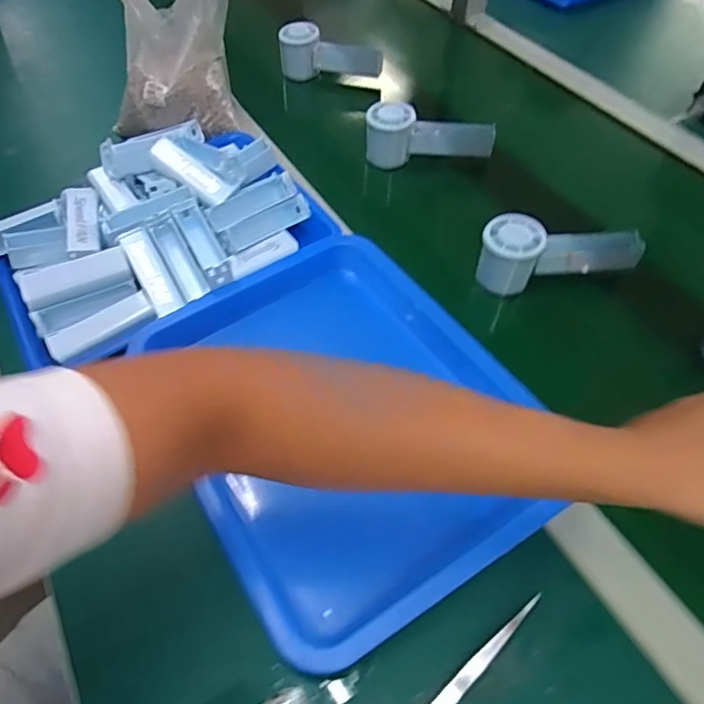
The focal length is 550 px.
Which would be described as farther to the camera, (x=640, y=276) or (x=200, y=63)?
(x=640, y=276)

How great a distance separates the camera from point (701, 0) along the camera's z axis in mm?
943

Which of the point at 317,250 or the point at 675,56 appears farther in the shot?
the point at 675,56

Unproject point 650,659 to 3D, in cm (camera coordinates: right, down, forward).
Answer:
(19.1, 19.9, 37.0)

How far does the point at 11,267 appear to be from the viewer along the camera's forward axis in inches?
21.56

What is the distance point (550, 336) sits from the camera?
0.97m

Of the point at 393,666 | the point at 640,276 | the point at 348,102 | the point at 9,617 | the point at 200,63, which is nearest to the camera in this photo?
the point at 393,666

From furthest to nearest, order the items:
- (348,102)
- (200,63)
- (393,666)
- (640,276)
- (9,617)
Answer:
(640,276) > (348,102) > (200,63) > (9,617) > (393,666)

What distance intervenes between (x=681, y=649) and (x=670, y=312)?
2.045 ft

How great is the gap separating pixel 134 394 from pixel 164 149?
398mm

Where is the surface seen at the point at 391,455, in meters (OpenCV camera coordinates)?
(0.020, 0.057, 0.305)

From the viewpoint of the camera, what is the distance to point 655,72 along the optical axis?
0.99 meters

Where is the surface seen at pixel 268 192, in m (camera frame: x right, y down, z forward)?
(-0.091, -0.170, 0.586)

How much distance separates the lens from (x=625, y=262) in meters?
0.57

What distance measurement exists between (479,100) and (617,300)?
384 millimetres

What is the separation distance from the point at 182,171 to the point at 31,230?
17.3 cm

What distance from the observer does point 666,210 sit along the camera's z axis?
85.6 cm

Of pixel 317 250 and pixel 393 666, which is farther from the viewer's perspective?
pixel 317 250

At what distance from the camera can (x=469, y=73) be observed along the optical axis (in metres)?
0.91

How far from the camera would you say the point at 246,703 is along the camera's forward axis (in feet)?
1.15

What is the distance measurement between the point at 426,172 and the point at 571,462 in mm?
558

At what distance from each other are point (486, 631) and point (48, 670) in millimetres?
397

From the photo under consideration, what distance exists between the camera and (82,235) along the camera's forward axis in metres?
0.52
